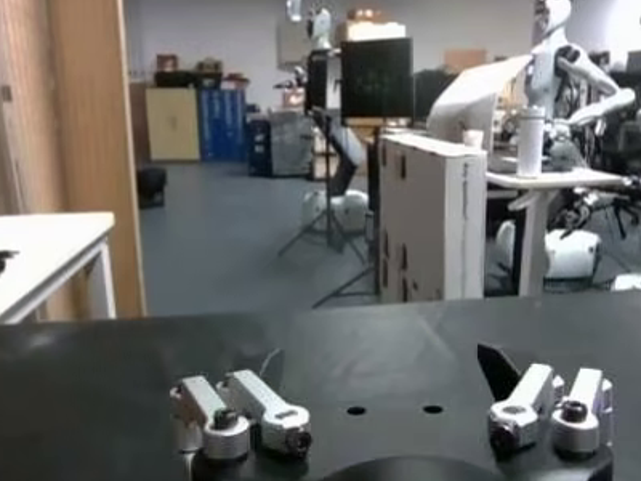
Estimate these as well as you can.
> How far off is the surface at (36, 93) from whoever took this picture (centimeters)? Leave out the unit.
195
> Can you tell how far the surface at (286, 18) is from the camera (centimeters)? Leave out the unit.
683
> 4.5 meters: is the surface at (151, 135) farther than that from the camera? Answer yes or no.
yes
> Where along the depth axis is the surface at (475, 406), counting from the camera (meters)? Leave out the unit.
0.42
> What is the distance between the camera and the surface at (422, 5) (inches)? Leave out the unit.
256
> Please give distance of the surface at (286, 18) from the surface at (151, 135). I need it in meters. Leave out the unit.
2.42
